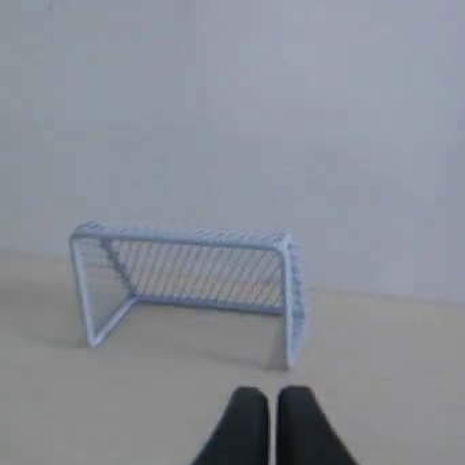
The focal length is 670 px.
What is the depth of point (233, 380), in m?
0.611
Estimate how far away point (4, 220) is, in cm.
83.6
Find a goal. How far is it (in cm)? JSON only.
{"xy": [195, 288], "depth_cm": 75.6}
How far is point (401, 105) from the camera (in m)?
0.633
